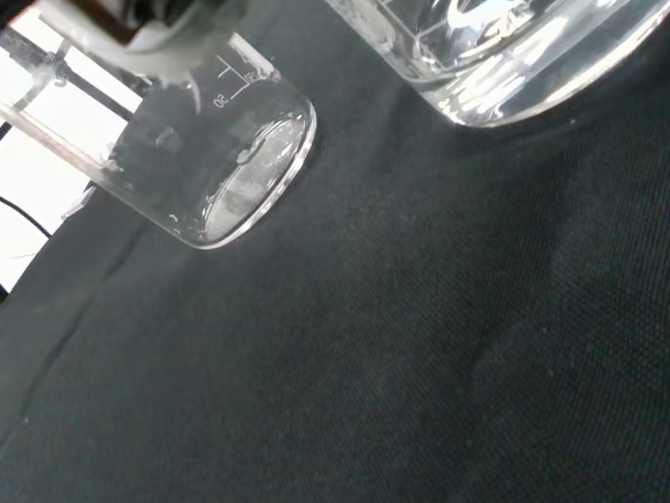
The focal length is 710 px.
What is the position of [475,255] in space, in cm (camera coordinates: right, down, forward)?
(2.4, 0.1, 12.1)

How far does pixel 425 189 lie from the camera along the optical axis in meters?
0.148

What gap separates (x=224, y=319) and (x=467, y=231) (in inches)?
3.26

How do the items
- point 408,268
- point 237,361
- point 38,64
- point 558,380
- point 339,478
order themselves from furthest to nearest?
point 38,64 > point 237,361 > point 408,268 > point 339,478 > point 558,380

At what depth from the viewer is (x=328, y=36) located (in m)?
0.277

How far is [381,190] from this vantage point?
0.534ft

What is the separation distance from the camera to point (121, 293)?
279mm

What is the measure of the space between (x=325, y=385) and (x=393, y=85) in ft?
0.320

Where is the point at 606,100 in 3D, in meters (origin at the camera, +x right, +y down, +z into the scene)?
(0.046, -0.026, 0.120)

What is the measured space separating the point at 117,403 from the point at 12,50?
0.102 m

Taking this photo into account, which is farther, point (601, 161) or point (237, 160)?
point (237, 160)

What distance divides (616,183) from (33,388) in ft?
0.841

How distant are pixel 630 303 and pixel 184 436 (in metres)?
0.108

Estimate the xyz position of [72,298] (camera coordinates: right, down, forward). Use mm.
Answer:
(-125, 22, 339)

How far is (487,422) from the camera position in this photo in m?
0.097

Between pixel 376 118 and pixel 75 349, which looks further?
pixel 75 349

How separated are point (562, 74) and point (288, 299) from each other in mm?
78

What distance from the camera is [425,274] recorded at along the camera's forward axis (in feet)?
0.425

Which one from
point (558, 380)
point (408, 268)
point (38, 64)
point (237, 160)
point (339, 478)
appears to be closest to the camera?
point (558, 380)

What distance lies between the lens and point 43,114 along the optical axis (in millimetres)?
199

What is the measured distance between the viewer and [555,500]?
0.083m

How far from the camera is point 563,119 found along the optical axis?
12.6 centimetres

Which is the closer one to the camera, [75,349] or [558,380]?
[558,380]
